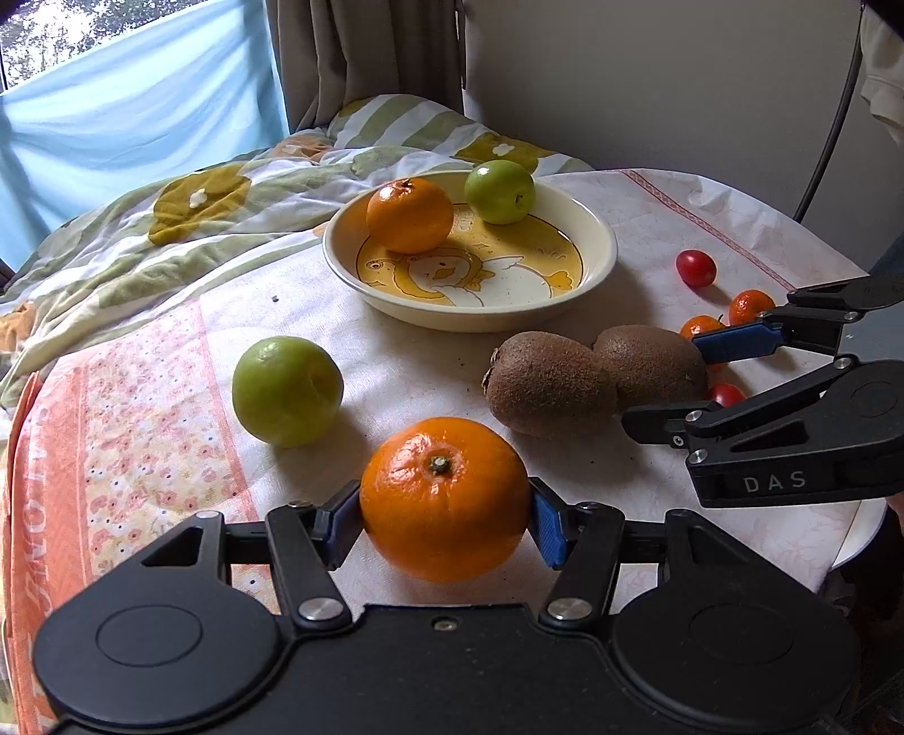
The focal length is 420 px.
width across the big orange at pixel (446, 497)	5.2 centimeters.
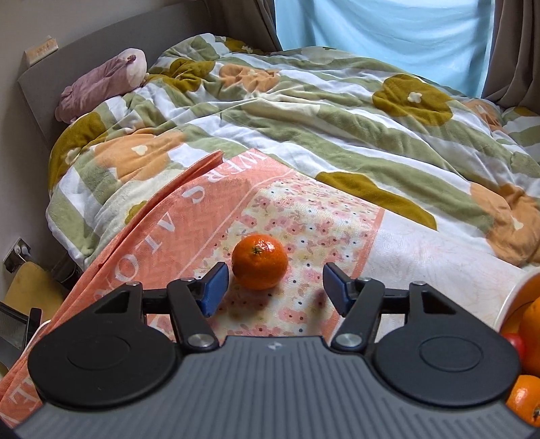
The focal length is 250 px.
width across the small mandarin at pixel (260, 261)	3.7 centimeters.
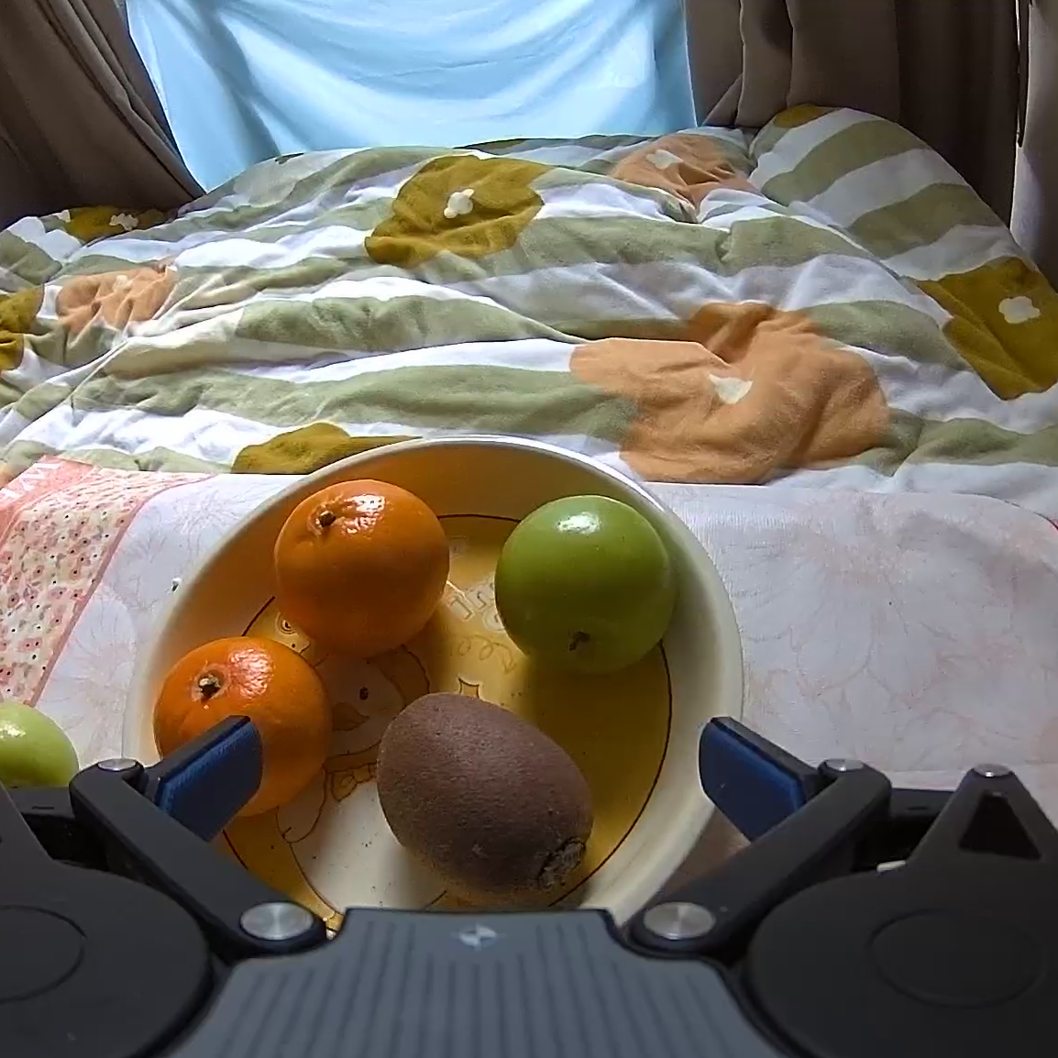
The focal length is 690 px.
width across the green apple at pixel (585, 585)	5.5 centimeters.
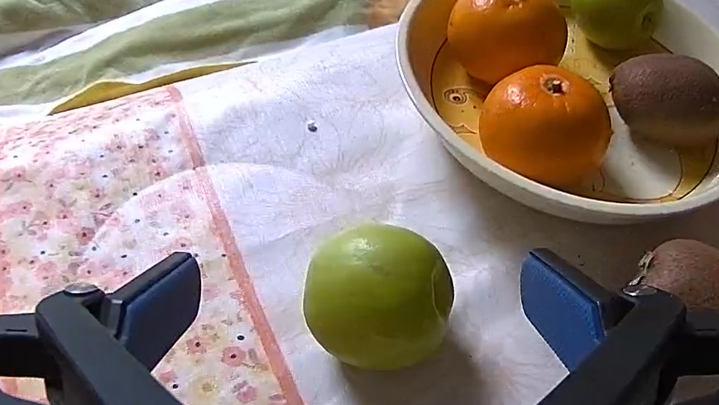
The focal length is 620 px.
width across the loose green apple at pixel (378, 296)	5.2 centimeters.
